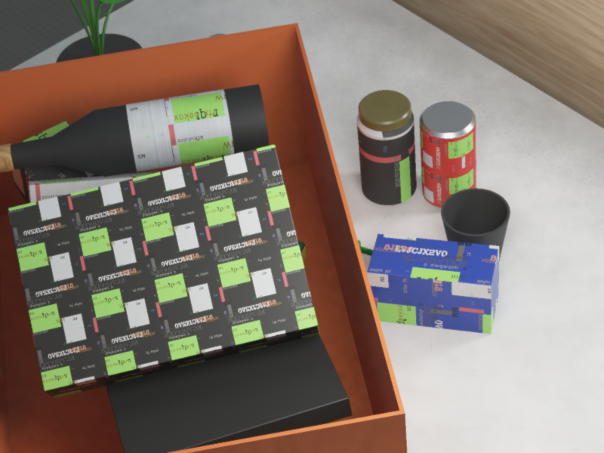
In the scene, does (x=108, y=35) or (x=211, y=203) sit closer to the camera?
(x=211, y=203)

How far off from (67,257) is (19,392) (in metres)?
0.246

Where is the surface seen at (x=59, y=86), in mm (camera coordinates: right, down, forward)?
(-283, -163, 1996)

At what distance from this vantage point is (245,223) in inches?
68.24

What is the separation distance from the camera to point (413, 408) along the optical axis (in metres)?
1.853

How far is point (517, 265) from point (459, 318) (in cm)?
12.4

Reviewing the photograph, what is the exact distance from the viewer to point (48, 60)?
2339 millimetres

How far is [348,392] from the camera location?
73.72 inches

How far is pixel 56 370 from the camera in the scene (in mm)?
1707

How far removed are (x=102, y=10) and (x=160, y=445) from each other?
78.08 inches

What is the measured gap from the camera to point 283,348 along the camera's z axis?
1746mm

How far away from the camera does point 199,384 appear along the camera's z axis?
1.722 metres

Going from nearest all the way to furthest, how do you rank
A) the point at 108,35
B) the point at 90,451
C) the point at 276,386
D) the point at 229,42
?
the point at 276,386 < the point at 90,451 < the point at 229,42 < the point at 108,35

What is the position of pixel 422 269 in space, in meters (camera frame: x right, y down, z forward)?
(0.133, 0.048, 1.890)

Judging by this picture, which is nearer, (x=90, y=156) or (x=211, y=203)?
(x=211, y=203)

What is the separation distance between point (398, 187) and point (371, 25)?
36.4 centimetres

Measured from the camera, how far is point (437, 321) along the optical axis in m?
1.925
